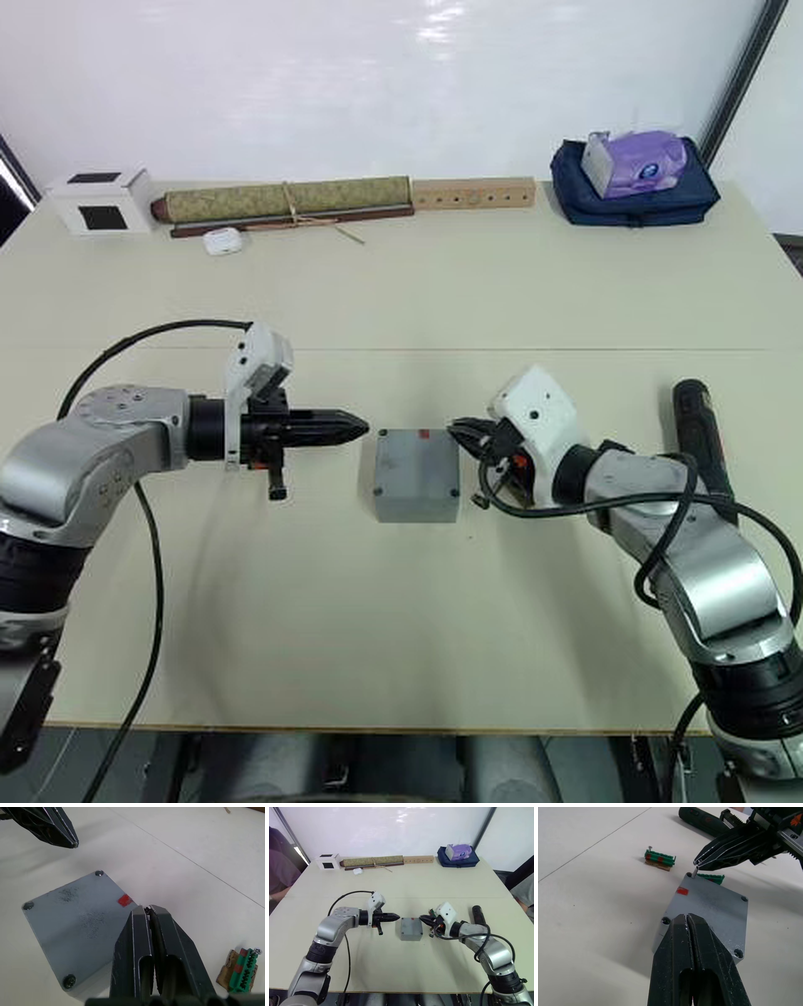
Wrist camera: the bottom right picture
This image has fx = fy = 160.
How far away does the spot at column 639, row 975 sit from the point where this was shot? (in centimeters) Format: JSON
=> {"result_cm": 14.2}
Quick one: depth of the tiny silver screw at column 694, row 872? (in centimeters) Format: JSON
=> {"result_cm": 15.3}
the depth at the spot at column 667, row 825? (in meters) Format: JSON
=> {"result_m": 0.336}
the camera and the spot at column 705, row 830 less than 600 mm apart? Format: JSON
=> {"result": true}
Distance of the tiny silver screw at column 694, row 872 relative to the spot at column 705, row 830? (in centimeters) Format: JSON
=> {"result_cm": 23.8}
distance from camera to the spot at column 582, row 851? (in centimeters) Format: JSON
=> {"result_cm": 23.1}
